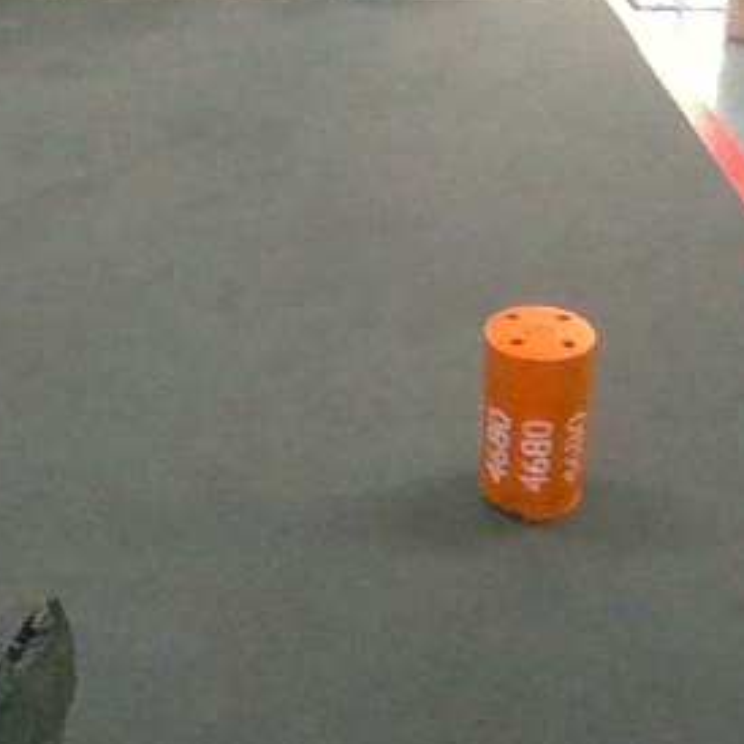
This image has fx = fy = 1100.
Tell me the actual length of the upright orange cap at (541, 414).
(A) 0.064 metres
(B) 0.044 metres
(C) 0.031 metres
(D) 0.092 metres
(D) 0.092 metres
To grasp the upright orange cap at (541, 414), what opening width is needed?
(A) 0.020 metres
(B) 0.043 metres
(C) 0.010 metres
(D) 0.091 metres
(B) 0.043 metres
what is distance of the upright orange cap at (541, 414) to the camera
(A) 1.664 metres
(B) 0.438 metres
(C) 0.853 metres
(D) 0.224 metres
(B) 0.438 metres
